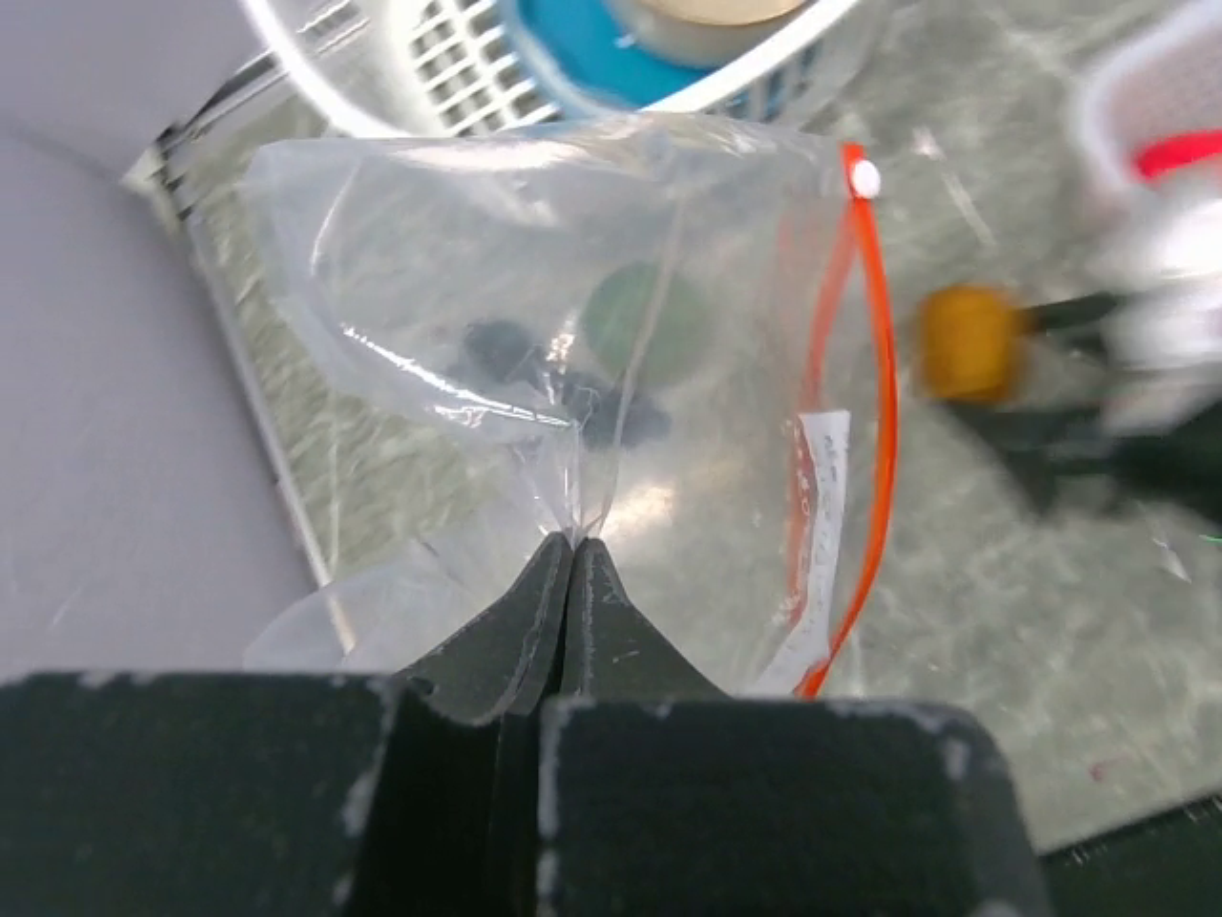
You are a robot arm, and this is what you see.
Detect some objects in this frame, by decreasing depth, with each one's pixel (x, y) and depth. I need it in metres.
- white plastic basket: [371, 67]; 0.551 m
- red plastic object: [1156, 161]; 0.407 m
- white plastic basket: [1167, 81]; 0.375 m

